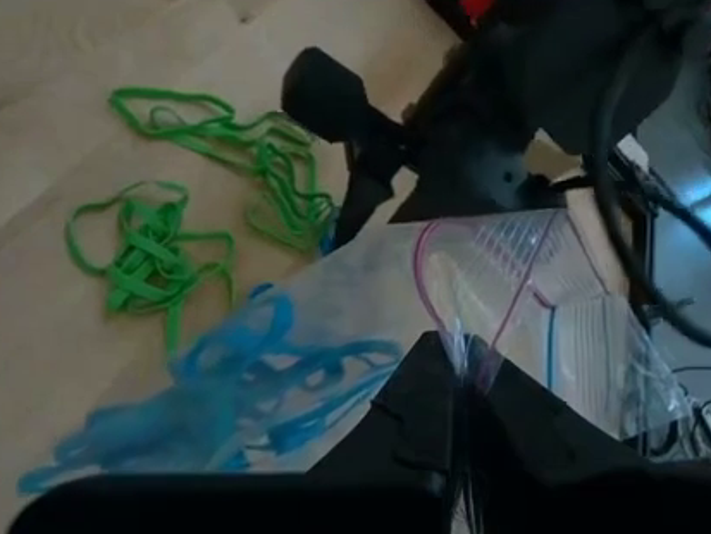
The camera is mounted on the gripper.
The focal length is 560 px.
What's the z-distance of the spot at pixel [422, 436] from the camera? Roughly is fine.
It's about 65 mm away.
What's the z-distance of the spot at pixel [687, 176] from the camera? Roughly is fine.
It's about 3100 mm away.
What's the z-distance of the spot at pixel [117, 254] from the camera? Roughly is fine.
It's about 302 mm away.
